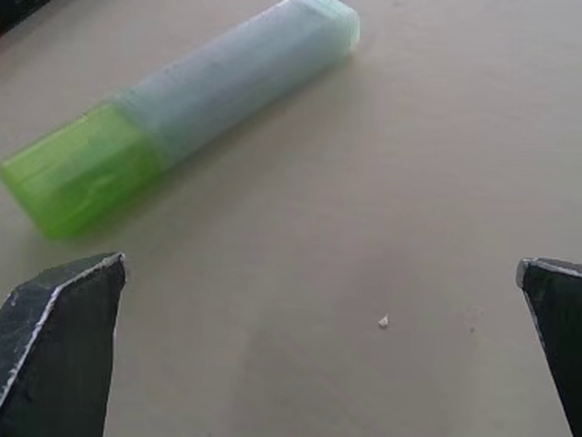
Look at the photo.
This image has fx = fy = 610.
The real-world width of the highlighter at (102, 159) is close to 24 millimetres.
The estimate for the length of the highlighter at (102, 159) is 111 millimetres.
